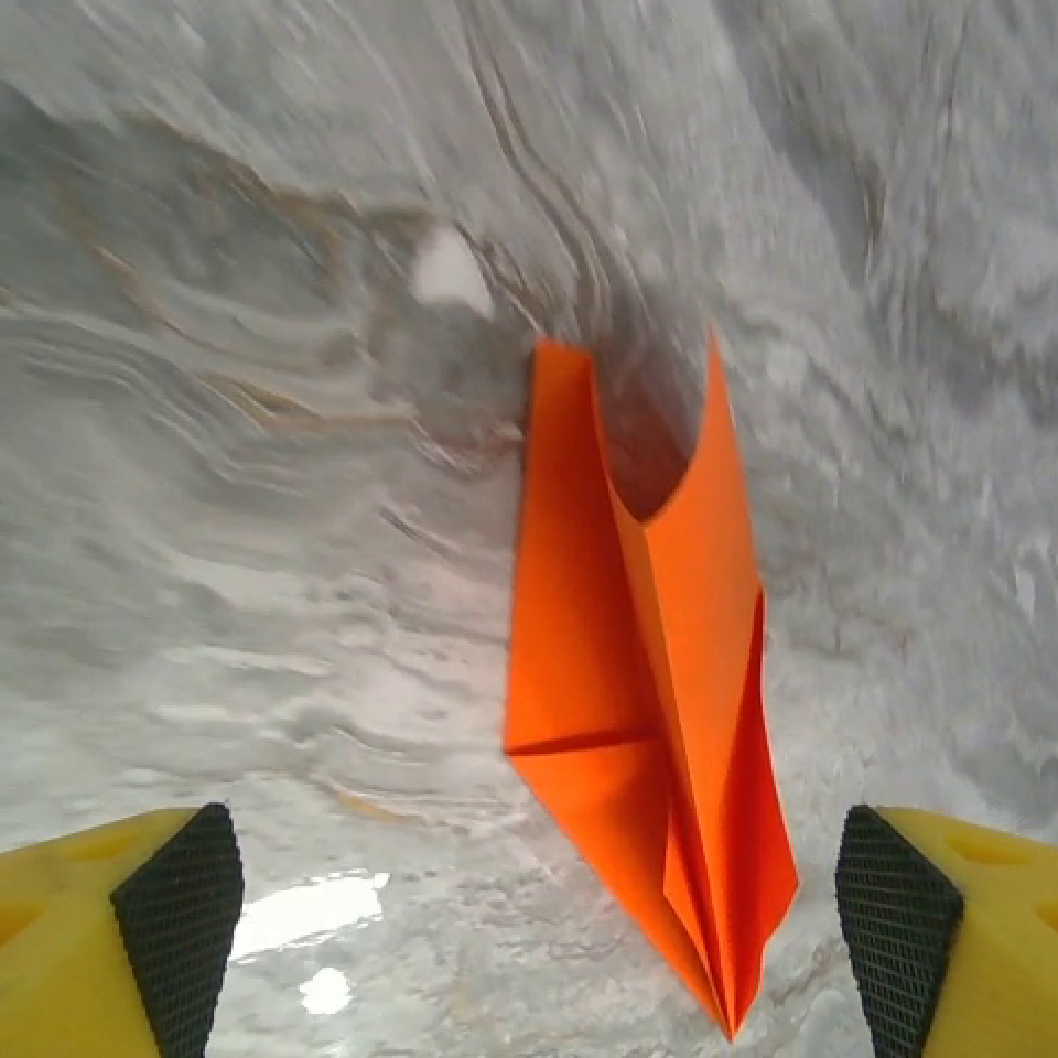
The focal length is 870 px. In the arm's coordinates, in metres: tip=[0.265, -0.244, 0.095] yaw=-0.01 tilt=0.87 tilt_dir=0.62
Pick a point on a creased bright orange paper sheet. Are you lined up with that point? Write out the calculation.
Creased bright orange paper sheet: pixel (635, 721)
Where the gripper would land if lowered vertically: (217, 734)
Gap right in the picture ≈ 0.112 m
Gap up in the picture ≈ -0.013 m
Picture right, in the arm's axes = (cos(yaw), sin(yaw)) = (cos(-0.01), sin(-0.01)) = (1.000, -0.010)
Picture up, in the arm's axes = (-sin(yaw), cos(yaw)) = (0.010, 1.000)
Move = gap right · picture right + gap up · picture up = 0.112 · (1.000, -0.010) + (-0.013) · (0.010, 1.000) = (0.112, -0.014) m
Target = tip + move = (0.265, -0.244) + (0.112, -0.014) = (0.377, -0.258) m
Distance to move = √(0.112² + (-0.014)²) = 0.113 m
Lined up (within 0.02 m)? 0.113 ≥ 0.02, so no
